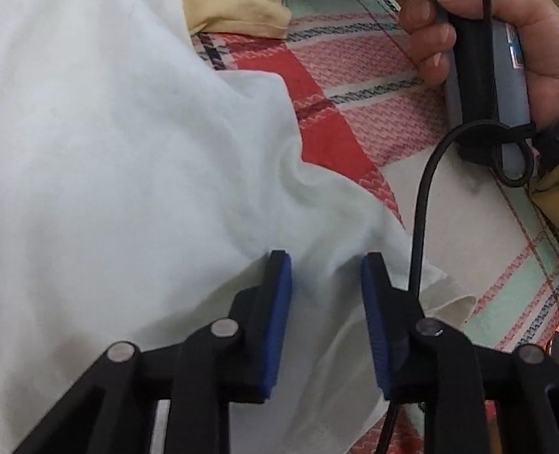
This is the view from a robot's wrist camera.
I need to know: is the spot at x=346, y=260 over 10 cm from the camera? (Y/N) Y
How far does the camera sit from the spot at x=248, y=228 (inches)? The spot at x=248, y=228 sits about 5.1 in away.
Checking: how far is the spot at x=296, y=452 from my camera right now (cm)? Approximately 11.8 cm.
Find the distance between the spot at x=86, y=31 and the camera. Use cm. It's about 13.1 cm away.
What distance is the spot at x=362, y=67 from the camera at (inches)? Approximately 7.3 in.
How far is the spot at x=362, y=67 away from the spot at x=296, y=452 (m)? About 0.204 m, straight-line.
